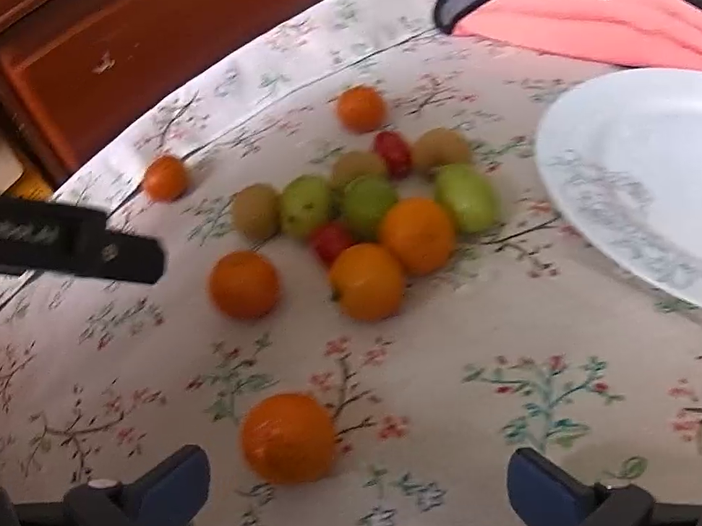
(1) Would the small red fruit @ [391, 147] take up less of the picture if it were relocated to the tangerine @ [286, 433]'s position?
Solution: no
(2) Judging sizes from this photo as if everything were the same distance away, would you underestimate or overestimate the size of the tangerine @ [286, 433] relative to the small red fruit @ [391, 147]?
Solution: overestimate
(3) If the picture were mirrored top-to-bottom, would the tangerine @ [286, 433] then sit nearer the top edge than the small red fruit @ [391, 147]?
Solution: yes
